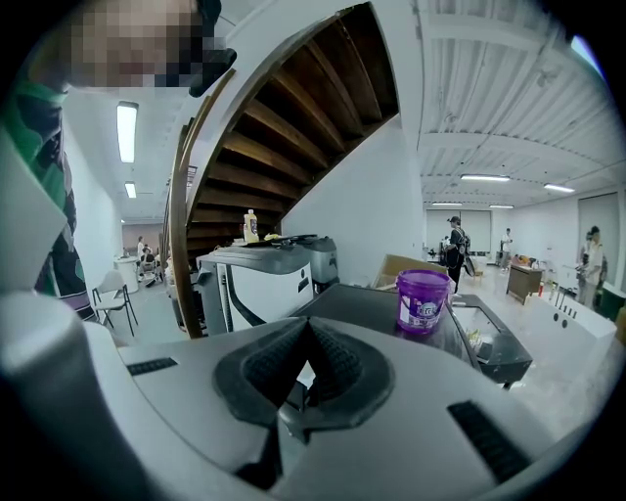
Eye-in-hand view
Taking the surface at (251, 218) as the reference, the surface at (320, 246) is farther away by 0.5 m.
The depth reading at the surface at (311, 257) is 1.4 m.
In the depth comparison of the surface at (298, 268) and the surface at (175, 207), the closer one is the surface at (298, 268).
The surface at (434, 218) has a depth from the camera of 4.6 m.
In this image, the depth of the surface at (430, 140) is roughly 1.6 m.
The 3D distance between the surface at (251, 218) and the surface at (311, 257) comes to 0.7 m.
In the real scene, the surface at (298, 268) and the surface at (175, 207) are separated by 1.4 m, point to point.
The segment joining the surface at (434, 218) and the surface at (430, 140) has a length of 4.3 m.
